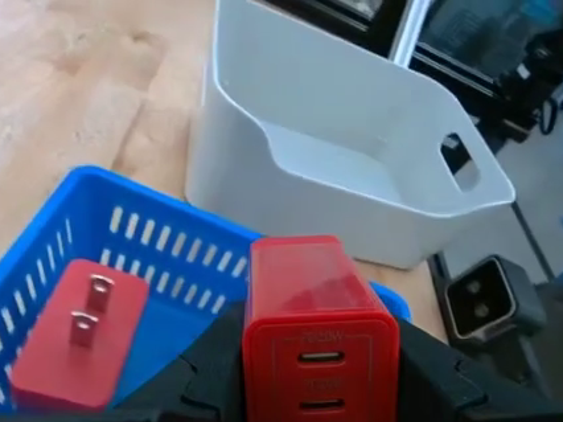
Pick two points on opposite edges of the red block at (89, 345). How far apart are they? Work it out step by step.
Real size ≈ 2.8 cm
Edges: (35, 327), (125, 358)
Size in the image = √((125 − 35)² + (358 − 327)²) = 95 px
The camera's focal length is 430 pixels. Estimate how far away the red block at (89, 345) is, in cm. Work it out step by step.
Distance from the camera = focal length × real size ÷ size in the image = 430 × 2.8 ÷ 95 = 12.7 cm
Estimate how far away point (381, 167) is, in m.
0.381
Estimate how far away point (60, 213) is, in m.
0.158
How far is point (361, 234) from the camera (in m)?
0.265
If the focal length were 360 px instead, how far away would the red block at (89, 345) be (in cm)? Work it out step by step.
Distance from the camera = focal length × real size ÷ size in the image = 360 × 2.8 ÷ 95 = 10.6 cm
